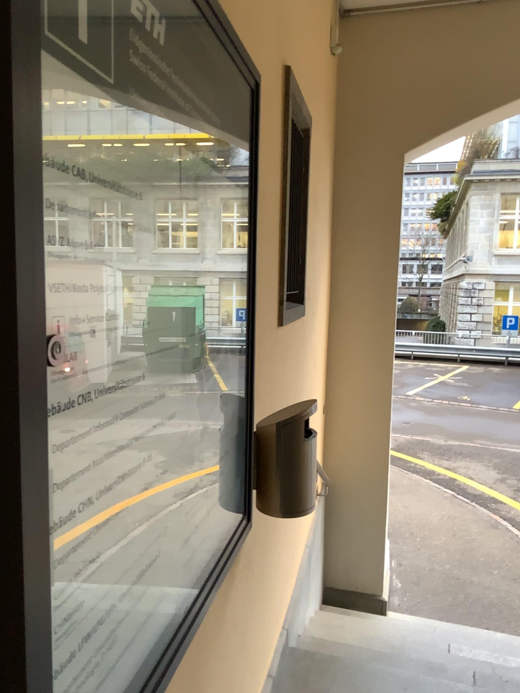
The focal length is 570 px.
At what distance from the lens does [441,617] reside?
13.9 ft

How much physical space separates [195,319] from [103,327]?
36 cm

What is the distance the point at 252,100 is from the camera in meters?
1.27

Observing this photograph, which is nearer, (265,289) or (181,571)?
(181,571)

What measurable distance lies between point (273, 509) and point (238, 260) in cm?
75

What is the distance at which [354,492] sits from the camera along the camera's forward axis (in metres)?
4.11

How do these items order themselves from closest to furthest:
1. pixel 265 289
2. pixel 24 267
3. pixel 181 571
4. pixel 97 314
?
pixel 24 267
pixel 97 314
pixel 181 571
pixel 265 289

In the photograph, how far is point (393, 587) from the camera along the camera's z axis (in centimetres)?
463

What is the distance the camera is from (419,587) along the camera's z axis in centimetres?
466

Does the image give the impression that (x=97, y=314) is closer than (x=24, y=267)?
No

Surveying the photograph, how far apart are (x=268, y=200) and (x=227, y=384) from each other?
77cm

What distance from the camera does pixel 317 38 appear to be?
2.78m

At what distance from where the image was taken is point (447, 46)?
3695 mm

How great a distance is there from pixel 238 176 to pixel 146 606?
2.88 feet

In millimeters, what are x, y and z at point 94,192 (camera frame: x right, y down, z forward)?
(-194, -173, 676)

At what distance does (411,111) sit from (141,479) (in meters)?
3.62

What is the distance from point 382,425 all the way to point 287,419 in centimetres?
259

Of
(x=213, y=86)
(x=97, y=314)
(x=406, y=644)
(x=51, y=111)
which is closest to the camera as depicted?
(x=51, y=111)

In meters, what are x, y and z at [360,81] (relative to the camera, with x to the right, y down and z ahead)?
(0.68, -1.74, 3.87)

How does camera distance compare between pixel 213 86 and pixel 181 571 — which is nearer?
pixel 181 571

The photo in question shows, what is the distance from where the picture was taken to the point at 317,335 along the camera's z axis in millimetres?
3037

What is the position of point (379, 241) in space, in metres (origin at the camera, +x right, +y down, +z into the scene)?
(0.83, -0.68, 3.95)

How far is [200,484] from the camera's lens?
113cm
